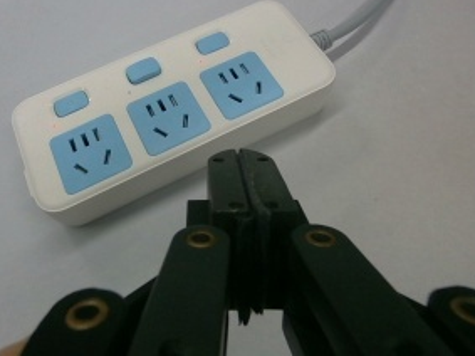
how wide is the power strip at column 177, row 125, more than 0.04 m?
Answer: Yes
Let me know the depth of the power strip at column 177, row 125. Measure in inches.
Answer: Roughly 7.2 in
